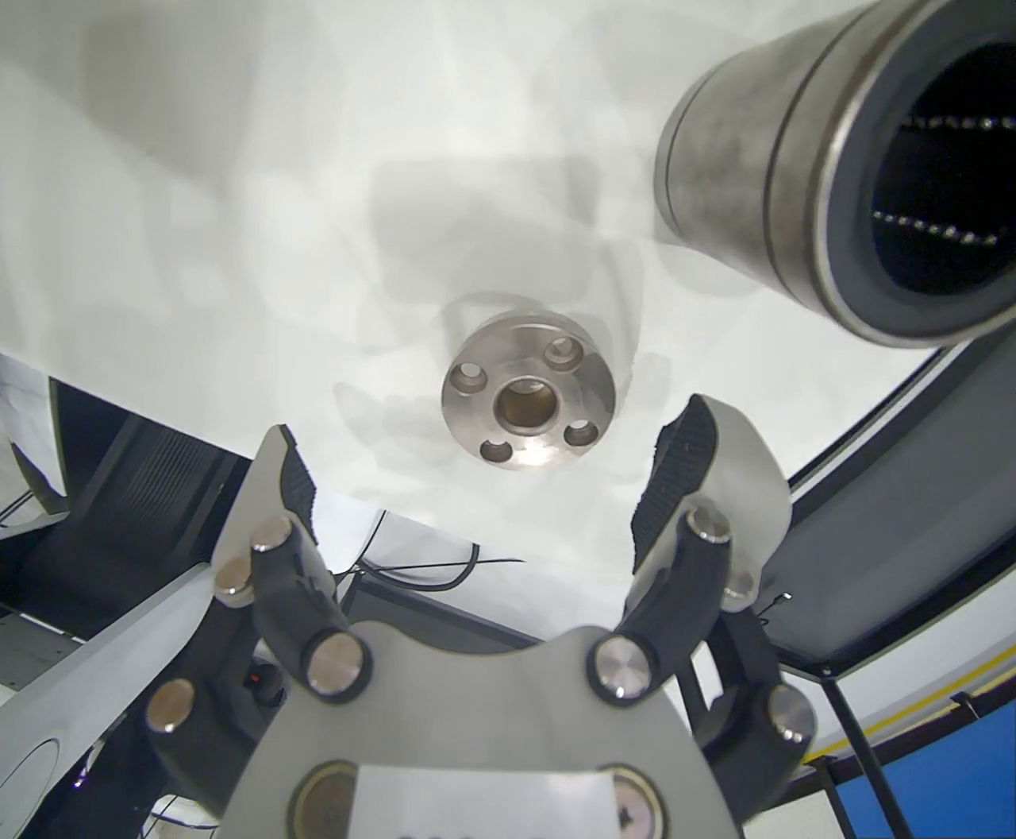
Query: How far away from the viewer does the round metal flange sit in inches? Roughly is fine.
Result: 5 in.
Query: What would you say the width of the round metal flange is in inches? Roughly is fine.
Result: 2 in.
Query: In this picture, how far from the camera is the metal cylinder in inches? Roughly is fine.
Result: 2 in.
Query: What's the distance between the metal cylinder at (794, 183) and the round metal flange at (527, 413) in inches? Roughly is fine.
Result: 3 in.
